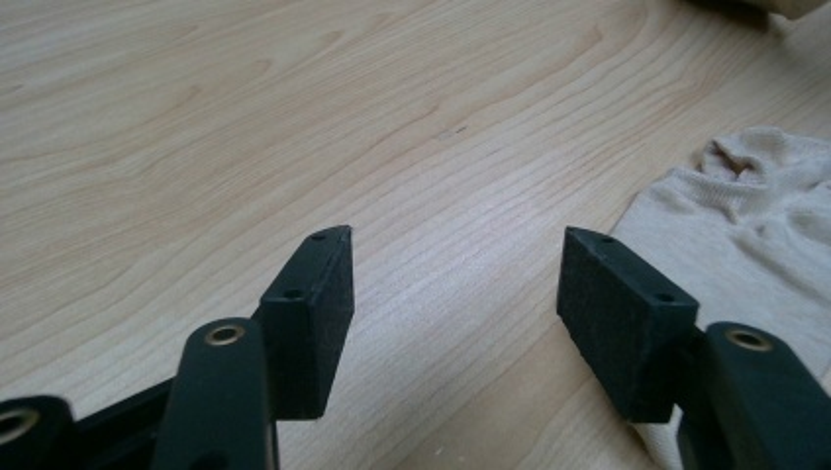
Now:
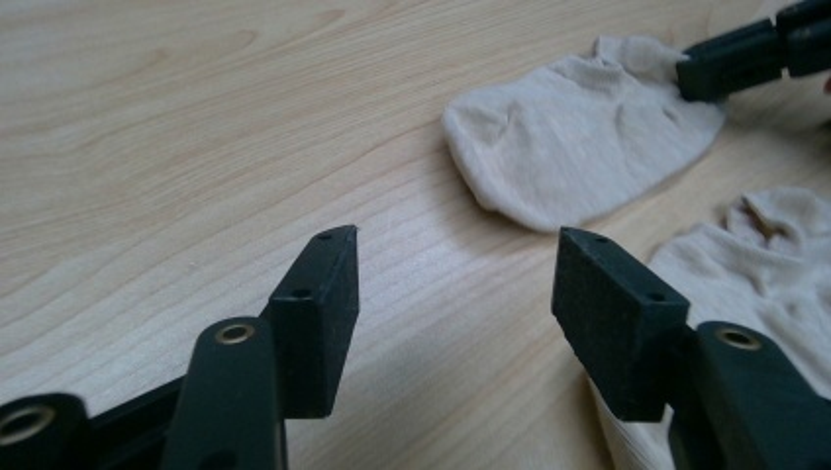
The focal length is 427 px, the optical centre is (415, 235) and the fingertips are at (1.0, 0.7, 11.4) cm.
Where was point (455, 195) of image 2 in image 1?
[452, 171]
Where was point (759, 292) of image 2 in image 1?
[731, 221]
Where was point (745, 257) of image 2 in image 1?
[715, 191]
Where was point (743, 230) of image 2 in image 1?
[716, 170]
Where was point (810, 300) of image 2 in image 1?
[779, 222]
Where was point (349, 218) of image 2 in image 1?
[364, 200]
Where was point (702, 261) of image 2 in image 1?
[676, 200]
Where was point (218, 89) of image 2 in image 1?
[244, 111]
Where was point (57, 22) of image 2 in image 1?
[112, 76]
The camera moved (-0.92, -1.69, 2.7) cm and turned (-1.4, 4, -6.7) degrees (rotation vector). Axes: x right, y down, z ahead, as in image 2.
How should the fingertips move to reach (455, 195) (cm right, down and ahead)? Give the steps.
Same point in image 1: (452, 171)
Lens distortion: small
Corrected for the turn = (452, 171) rotated by (1.4, -4, 6.7) degrees = (430, 164)
Shift in y = 164 − 195 = -31 px
Pixels from centre = 164 − 235 = -71 px
Depth = (focal length × move down − pixels from centre × move ahead) ÷ shift = (427 × (-1.69) − (-71) × 2.7) ÷ (-31) = (-721.63 − (-191.7)) ÷ (-31) = -529.93 ÷ (-31) = 17.1 cm
Right of the camera = (x − centre x) × depth ÷ focal length = (455 − 415) × 17.1 ÷ 427 = 1.6 cm
Down from the camera = (y − centre y) × depth ÷ focal length = (195 − 235) × 17.1 ÷ 427 = -1.6 cm
Offset = (right, down, depth) − fingertips = (1.6, -1.6, 17.1) − (1.0, 0.7, 11.4) = (0.6, -2.3, 5.7) cm
Would the fingertips close on that exact spot? no
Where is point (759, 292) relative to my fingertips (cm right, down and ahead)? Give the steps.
Same point in image 1: (731, 221)
Lens distortion: small
Corrected for the turn = (731, 221) rotated by (1.4, -4, 6.7) degrees = (687, 245)
Shift in x = 687 − 759 = -72 px
Pixels from centre = 687 − 415 = 272 px
Depth = (focal length × move right − pixels from centre × move ahead) ÷ shift = (427 × (-0.92) − 272 × 2.7) ÷ (-72) = (-392.84 − 734.4) ÷ (-72) = -1127.24 ÷ (-72) = 15.7 cm
Right of the camera ≈ 12.8 cm
Down from the camera ≈ 2.1 cm
Offset = (right, down, depth) − fingertips = (12.8, 2.1, 15.7) − (1.0, 0.7, 11.4) = (11.8, 1.4, 4.3) cm
Would the fingertips close on that exact spot? no
